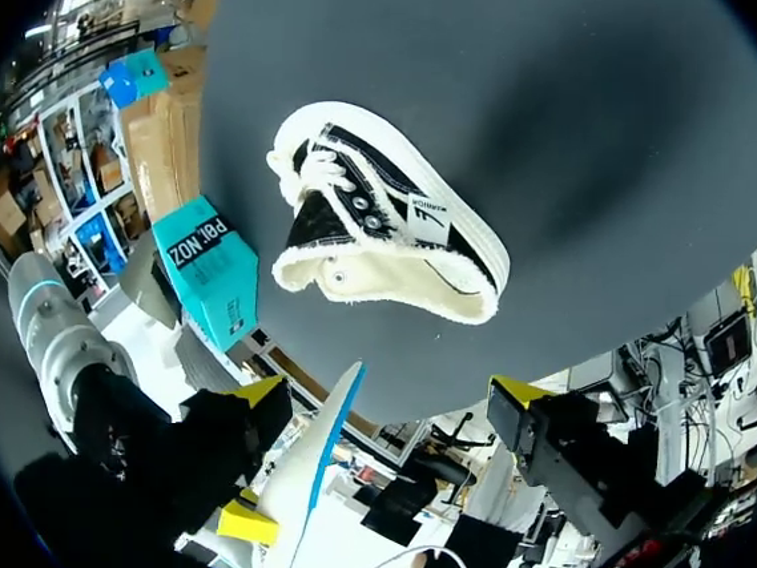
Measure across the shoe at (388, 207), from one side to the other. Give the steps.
True size ≈ 14.4 cm
Edge pixels: (374, 300), (401, 134)
Apparent size = √((401 − 374)² + (300 − 134)²) = 168 px
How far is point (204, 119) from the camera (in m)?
0.372
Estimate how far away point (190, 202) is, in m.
0.489
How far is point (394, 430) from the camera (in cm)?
232.0
